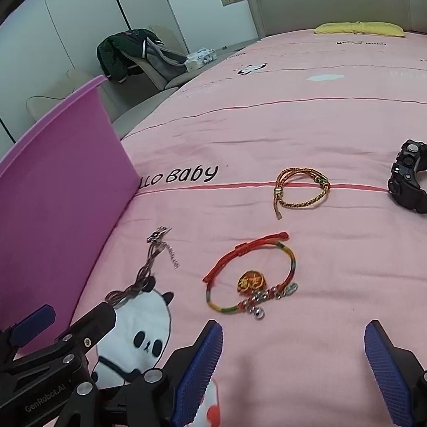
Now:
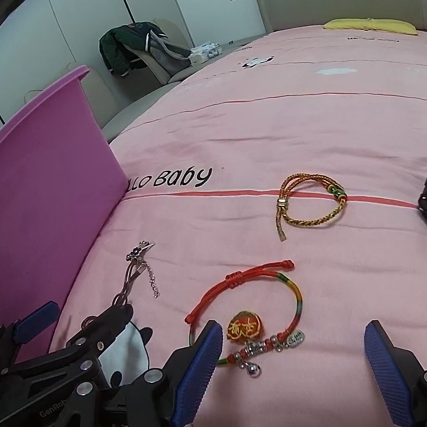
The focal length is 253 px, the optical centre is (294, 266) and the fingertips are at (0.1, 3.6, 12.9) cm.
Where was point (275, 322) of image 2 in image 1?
[275, 277]
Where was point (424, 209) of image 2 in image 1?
[392, 191]
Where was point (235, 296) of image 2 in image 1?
[242, 261]
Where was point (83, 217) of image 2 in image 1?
[102, 209]
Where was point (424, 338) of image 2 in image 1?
[391, 284]
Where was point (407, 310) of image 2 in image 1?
[378, 264]
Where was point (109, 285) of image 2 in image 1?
[130, 264]
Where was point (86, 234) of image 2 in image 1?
[104, 226]
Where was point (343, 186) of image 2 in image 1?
[326, 177]
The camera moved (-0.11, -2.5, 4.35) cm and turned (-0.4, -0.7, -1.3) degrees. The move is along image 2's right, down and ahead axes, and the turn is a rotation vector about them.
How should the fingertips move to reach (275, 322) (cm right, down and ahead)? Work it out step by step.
Same point in image 1: (275, 277)
Lens distortion: small
Without the rotation = (275, 277) rotated by (0.4, 0.7, 1.3) degrees = (278, 275)
Shift in y = 275 - 322 = -47 px
Pixels from centre = 275 - 266 = 9 px
Depth = (focal length × move down - pixels from centre × move ahead) / shift = (253 × (-2.5) - 9 × 4.35) / (-47) = (-632.5 - 39.15) / (-47) = -671.65 / (-47) = 14.3 cm
Right of the camera = (x - centre x) × depth / focal length = (275 - 294) × 14.3 / 253 = -1.1 cm
Down from the camera = (y - centre y) × depth / focal length = (322 - 266) × 14.3 / 253 = 3.2 cm
Offset = (right, down, depth) - fingertips = (-1.1, 3.2, 14.3) - (0.1, 3.6, 12.9) = (-1.2, -0.4, 1.4) cm
If I closed now, would that point be between the fingertips? maybe
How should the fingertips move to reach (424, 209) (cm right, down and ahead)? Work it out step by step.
Same point in image 1: (392, 191)
Lens distortion: too large to triangulate
Depth by eye ≈ 15.6 cm
Right of the camera ≈ 9.1 cm
Down from the camera ≈ -4.0 cm
Offset = (right, down, depth) - fingertips = (9.1, -4.0, 15.6) - (0.1, 3.6, 12.9) = (9.0, -7.6, 2.7) cm
If I closed now, would that point be between the fingertips? no
